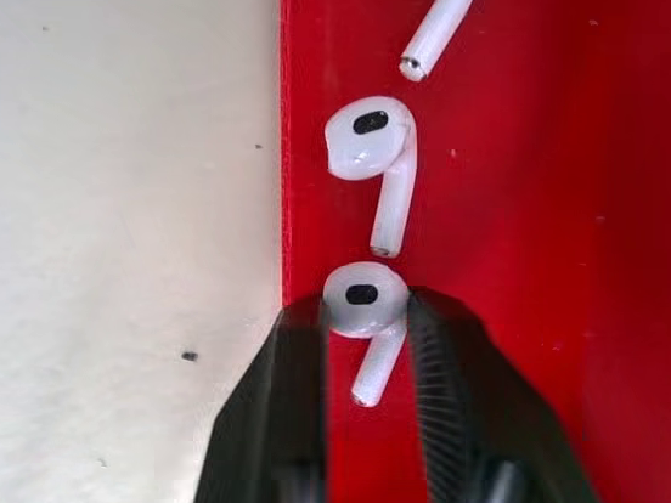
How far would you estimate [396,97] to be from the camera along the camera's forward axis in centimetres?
10.2

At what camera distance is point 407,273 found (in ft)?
0.35

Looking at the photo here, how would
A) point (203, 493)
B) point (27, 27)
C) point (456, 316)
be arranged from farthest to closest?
point (27, 27)
point (456, 316)
point (203, 493)

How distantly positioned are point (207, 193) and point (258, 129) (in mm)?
19

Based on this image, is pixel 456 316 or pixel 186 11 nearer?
pixel 456 316

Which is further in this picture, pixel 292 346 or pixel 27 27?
pixel 27 27

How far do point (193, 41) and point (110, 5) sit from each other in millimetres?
19

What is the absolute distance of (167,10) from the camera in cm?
10.4

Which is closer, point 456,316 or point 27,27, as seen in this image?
point 456,316

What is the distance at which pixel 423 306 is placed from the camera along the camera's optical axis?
0.282 ft

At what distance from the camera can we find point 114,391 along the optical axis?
117 mm

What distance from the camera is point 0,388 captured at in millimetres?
115

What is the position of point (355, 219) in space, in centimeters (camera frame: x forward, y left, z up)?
(10.6, -0.4, 0.7)

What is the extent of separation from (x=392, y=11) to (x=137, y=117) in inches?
2.34

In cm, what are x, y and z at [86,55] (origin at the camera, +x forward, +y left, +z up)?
(10.5, 5.4, 4.3)

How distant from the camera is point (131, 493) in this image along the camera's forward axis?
122 millimetres

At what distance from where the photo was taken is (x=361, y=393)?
0.10 meters

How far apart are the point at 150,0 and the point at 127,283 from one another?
63mm

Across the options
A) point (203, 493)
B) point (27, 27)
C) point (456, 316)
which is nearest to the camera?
point (203, 493)

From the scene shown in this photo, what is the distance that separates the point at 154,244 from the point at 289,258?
0.03 m

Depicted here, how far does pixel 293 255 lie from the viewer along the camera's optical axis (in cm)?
10.5

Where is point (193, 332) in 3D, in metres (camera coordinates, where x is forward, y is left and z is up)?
(0.116, 0.034, -0.020)
